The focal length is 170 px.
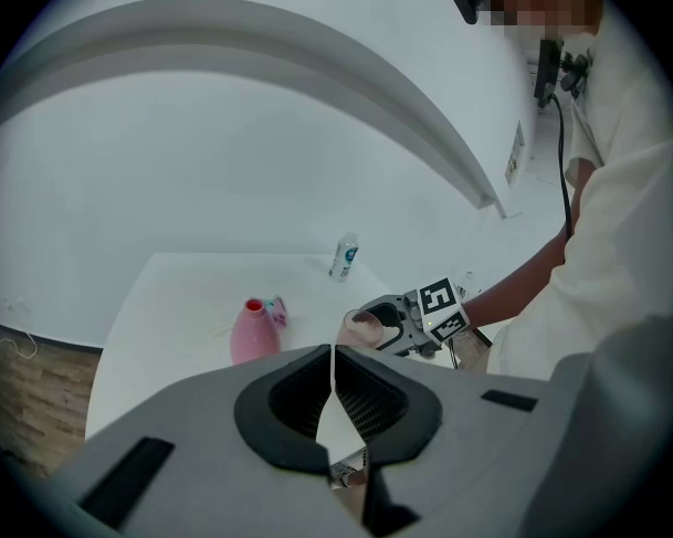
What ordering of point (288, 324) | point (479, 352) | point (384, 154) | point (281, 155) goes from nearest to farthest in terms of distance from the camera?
point (288, 324), point (281, 155), point (384, 154), point (479, 352)

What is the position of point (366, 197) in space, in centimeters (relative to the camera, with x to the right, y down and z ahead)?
(13.3, -31.9, 69.8)

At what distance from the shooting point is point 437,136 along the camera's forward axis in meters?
0.647

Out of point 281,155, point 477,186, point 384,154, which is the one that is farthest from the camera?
point 477,186

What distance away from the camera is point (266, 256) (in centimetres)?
56.9

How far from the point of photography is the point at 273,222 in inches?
22.81

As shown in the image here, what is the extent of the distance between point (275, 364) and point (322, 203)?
2.067 feet

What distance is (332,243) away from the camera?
0.751 metres

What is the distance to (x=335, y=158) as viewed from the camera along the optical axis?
54.9 centimetres

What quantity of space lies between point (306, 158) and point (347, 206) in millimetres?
257

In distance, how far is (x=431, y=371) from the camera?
0.066 m

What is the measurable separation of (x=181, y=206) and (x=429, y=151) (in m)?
1.112

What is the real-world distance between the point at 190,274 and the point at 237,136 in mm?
431

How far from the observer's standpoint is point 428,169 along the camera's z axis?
2.494ft

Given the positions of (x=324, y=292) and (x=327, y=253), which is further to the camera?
(x=327, y=253)

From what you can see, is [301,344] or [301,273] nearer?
[301,344]

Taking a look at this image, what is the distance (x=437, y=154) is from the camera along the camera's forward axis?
72.8 cm

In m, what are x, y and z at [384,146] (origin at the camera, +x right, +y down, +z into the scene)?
(0.204, -0.519, 0.596)

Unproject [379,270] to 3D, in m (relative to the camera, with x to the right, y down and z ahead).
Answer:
(0.268, 0.007, 1.016)

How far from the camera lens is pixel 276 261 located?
1.846ft

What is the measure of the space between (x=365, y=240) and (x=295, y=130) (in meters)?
0.570

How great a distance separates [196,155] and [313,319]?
59.3 cm

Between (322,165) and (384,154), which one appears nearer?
(322,165)
